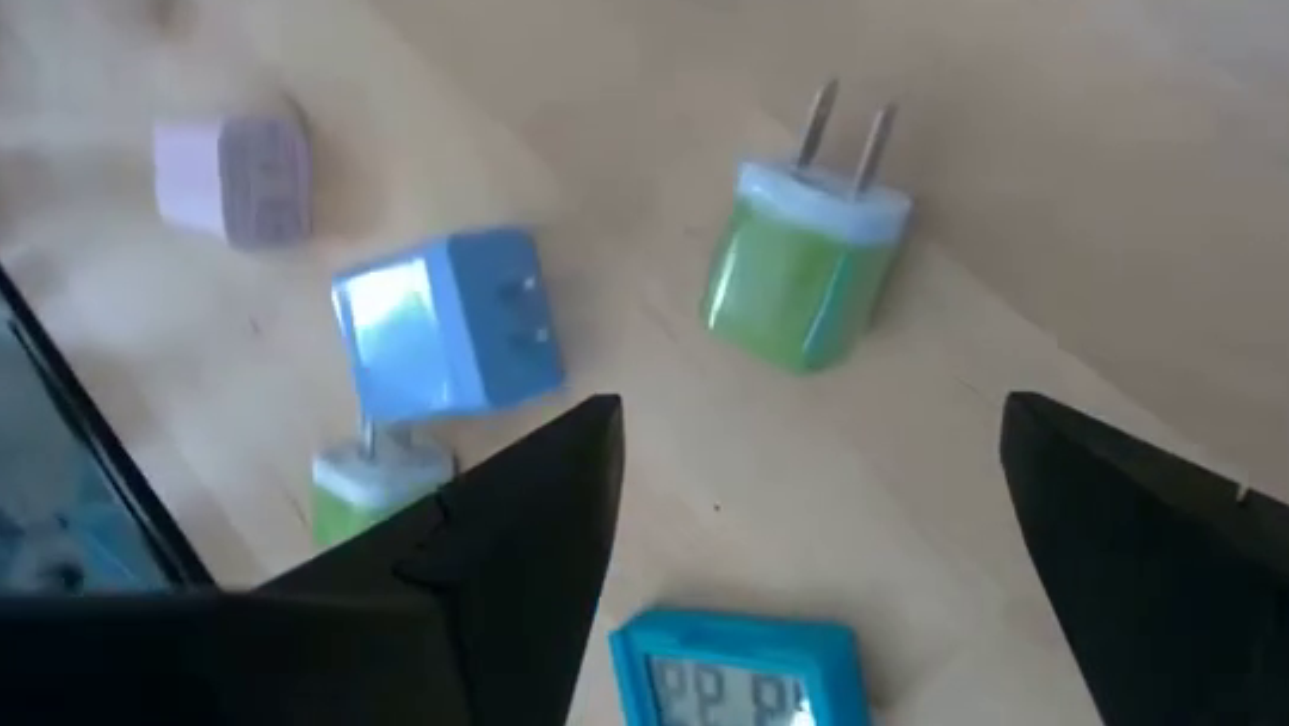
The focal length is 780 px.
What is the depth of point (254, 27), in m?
0.26
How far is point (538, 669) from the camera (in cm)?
7.6
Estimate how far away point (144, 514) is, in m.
0.37
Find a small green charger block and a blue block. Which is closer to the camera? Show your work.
Small green charger block: at (817, 225), depth ≈ 13.5 cm
Blue block: at (442, 304), depth ≈ 19.2 cm
Compare the depths: 13.5 < 19.2
Closer to the camera: small green charger block
